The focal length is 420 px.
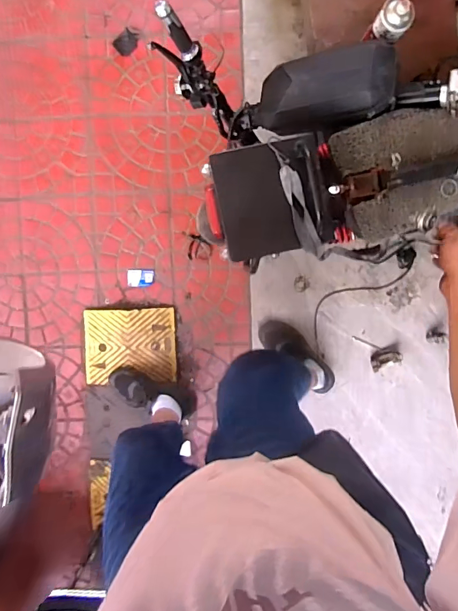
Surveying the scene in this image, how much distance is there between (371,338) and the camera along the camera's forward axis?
138.7 cm

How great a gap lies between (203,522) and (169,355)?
0.976 m

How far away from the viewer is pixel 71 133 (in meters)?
1.321

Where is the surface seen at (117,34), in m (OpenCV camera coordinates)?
(-0.350, -0.855, 1.274)

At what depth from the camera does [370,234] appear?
31.69 inches

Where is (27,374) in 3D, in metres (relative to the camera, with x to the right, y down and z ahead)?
(-0.237, 0.079, 0.503)

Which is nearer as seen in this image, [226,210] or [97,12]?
[226,210]

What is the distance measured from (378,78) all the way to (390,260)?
2.345 ft

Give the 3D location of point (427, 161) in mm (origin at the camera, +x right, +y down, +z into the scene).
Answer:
(383, -279, 782)

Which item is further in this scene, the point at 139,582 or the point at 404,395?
the point at 404,395

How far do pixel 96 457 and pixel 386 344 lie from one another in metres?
1.021

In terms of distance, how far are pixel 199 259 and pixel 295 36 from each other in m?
0.759

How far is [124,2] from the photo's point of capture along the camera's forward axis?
1261 millimetres

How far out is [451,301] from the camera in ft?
1.773

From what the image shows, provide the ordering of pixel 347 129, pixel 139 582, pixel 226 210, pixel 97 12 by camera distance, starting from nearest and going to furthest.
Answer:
pixel 139 582 < pixel 226 210 < pixel 347 129 < pixel 97 12

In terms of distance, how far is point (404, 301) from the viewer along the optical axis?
1.373m

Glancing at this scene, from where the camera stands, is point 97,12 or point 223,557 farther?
point 97,12

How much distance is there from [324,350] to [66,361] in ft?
2.856

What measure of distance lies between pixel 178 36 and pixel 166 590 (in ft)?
3.024

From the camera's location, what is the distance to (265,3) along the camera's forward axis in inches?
49.20

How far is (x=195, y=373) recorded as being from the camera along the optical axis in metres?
1.386

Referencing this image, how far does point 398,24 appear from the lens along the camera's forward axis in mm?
785

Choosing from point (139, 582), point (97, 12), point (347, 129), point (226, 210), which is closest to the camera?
point (139, 582)
